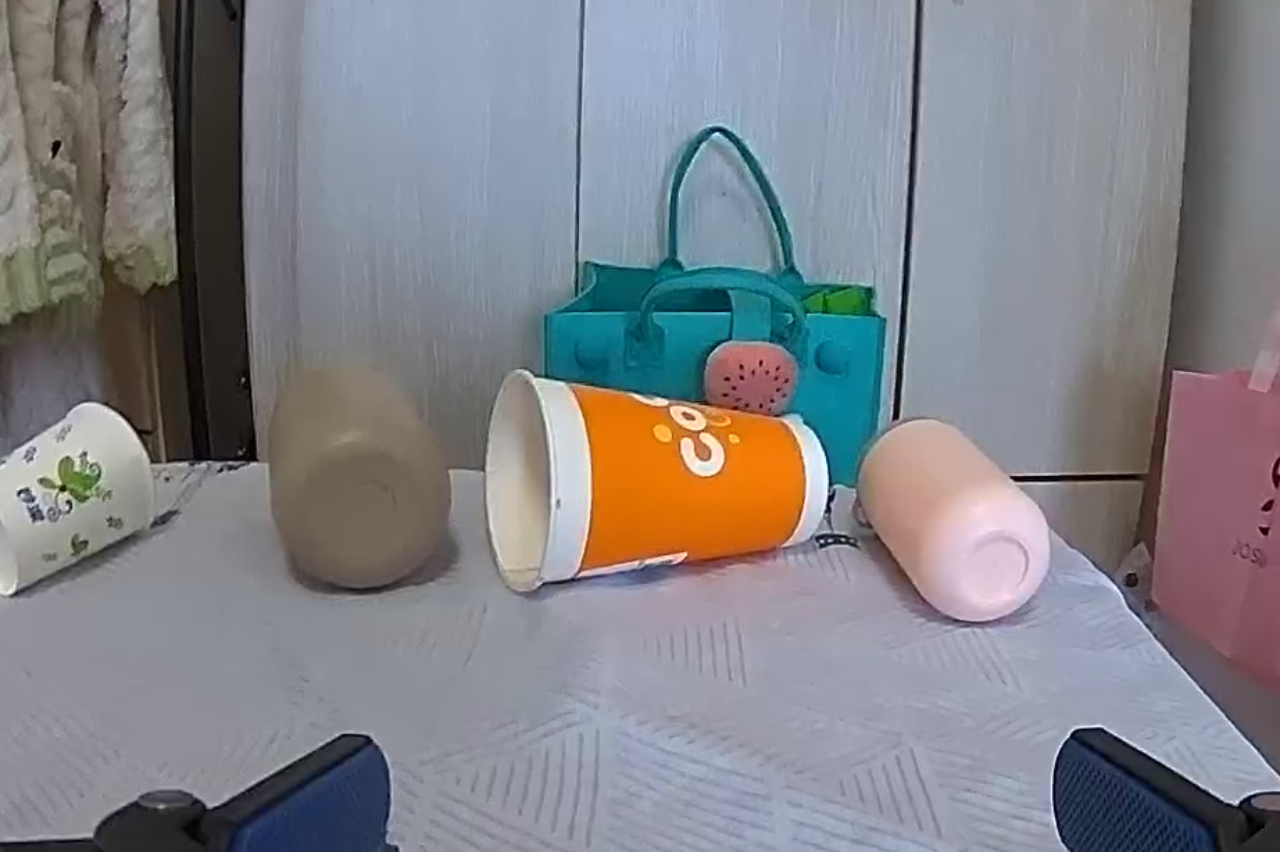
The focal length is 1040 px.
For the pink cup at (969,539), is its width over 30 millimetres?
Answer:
Yes
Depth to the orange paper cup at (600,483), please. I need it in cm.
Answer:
39.9 centimetres
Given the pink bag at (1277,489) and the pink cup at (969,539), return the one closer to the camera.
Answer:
The pink cup
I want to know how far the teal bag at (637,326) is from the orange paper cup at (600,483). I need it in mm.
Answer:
497 millimetres
